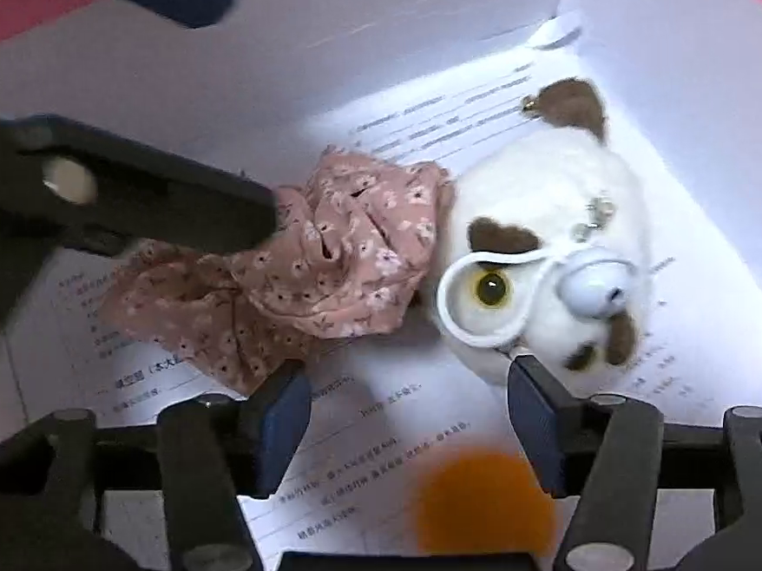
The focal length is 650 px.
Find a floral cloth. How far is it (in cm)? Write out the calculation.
Location: (342, 267)
Opposite edges: (161, 344), (452, 192)
Apparent size = sqrt((452 - 161)^2 + (344 - 192)^2) = 328 px
True size: about 10.0 cm
Distance from the camera = focal length * true size / apparent size = 650 * 10.0 / 328 = 19.8 cm
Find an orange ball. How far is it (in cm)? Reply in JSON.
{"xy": [482, 502], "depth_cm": 20.3}
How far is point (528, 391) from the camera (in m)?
0.122
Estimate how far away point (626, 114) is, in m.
0.292
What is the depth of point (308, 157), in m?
0.267
